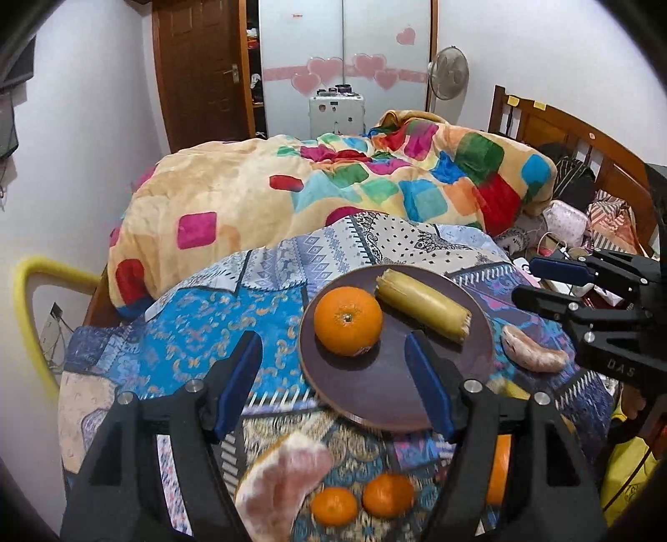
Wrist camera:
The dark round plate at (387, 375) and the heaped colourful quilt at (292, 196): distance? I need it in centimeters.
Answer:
About 43.7 cm.
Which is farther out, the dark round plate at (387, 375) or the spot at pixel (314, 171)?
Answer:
The spot at pixel (314, 171).
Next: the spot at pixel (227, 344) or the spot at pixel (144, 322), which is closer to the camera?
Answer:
The spot at pixel (227, 344).
